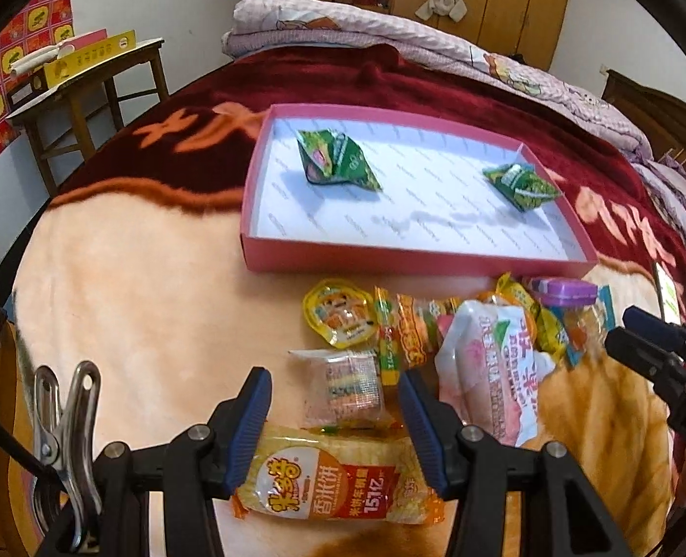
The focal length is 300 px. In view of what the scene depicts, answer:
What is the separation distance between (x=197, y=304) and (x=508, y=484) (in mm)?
172

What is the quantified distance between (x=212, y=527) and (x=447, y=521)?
12.6 centimetres

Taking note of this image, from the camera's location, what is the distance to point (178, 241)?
0.607 feet

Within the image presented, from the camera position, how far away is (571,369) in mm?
163

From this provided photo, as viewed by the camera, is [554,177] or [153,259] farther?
[554,177]

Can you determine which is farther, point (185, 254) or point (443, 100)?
point (443, 100)

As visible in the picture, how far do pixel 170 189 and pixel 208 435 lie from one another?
217mm

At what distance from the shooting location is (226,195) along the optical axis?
212 millimetres

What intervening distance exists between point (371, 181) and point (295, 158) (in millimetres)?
75

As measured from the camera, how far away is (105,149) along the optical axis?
0.267 meters

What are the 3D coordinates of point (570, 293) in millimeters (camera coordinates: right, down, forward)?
(149, 7, 154)

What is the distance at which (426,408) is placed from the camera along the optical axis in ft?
0.287

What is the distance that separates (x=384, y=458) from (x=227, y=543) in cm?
8.7

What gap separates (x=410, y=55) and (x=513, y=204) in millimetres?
850

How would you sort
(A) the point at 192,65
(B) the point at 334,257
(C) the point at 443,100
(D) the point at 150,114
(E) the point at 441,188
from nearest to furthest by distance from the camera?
(B) the point at 334,257, (E) the point at 441,188, (D) the point at 150,114, (C) the point at 443,100, (A) the point at 192,65

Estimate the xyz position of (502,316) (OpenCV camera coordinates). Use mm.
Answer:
(75, 17, 125)

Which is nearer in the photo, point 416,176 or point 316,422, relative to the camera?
point 316,422

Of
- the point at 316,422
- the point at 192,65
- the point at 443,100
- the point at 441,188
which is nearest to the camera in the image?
the point at 316,422

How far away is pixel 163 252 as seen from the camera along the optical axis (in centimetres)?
17.9

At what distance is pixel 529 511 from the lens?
0.050m

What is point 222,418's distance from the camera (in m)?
0.079

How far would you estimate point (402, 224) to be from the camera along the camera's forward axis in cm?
21.0

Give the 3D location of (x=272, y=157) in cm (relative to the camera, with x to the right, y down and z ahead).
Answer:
(-6.0, -10.6, 24.0)
